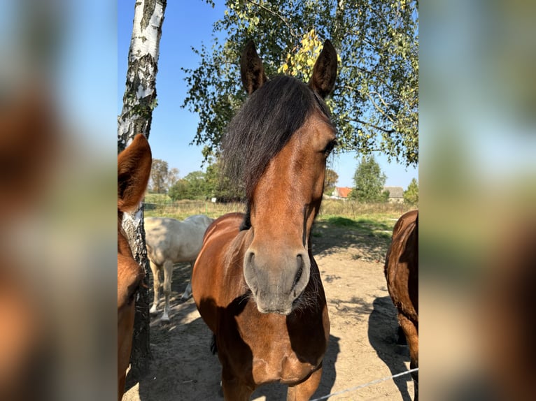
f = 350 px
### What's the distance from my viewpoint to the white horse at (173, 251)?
4691 millimeters

